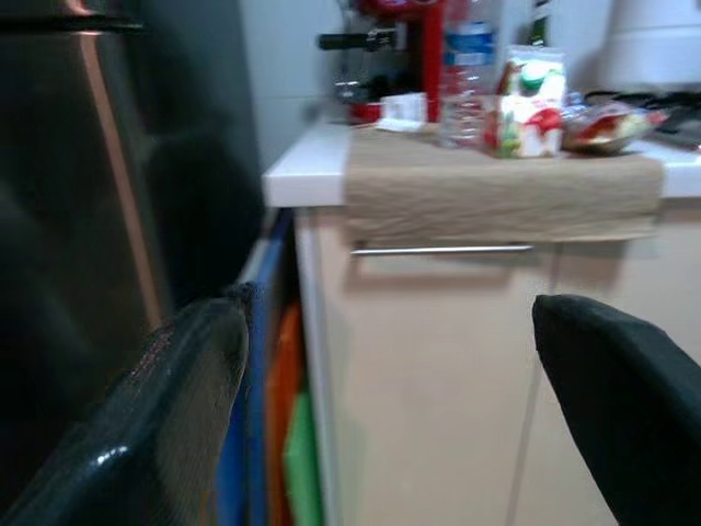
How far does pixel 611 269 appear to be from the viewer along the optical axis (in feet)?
1.703

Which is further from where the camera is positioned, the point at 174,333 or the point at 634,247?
the point at 634,247

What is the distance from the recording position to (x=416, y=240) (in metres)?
0.492

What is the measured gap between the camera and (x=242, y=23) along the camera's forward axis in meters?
0.861

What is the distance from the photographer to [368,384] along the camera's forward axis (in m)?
0.607

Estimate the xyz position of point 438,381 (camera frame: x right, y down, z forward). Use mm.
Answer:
(116, 160, 604)

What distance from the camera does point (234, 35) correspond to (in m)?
0.819

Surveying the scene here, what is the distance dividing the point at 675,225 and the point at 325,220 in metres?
0.385

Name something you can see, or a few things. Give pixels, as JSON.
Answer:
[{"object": "bottle", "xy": [470, 66]}]

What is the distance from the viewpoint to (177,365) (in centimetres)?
6.8

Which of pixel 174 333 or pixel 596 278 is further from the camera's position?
pixel 596 278

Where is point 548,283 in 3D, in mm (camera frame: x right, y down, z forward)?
(232, 24, 529)

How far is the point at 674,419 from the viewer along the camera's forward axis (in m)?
0.060

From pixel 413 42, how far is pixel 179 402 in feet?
2.751

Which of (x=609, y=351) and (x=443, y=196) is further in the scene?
(x=443, y=196)

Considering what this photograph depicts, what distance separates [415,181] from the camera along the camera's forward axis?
1.476 feet

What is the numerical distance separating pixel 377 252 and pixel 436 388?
0.230 meters

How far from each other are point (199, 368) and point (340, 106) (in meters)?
0.922
